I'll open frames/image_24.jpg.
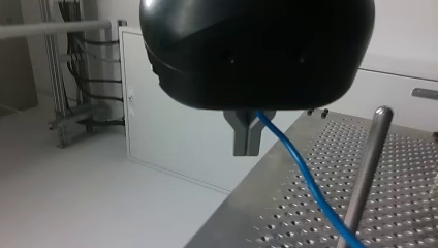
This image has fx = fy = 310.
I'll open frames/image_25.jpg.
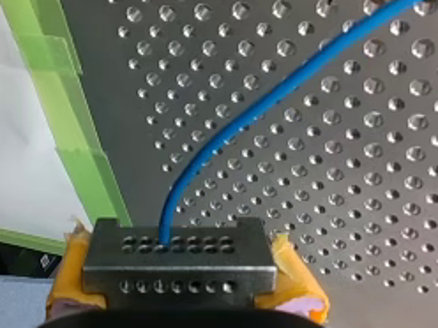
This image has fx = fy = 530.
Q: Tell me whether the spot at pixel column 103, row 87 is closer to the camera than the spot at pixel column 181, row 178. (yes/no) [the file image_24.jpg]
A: No
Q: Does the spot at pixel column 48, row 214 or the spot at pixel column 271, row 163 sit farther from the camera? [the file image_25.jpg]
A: spot at pixel column 48, row 214
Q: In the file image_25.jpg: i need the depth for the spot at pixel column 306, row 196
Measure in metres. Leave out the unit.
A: 0.3
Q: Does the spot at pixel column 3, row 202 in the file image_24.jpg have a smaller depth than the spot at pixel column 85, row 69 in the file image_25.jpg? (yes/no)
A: No
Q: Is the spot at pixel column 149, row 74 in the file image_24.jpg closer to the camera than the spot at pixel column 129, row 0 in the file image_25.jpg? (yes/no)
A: No
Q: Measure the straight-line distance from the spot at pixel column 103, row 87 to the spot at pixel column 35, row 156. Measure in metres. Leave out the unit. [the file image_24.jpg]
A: 0.5
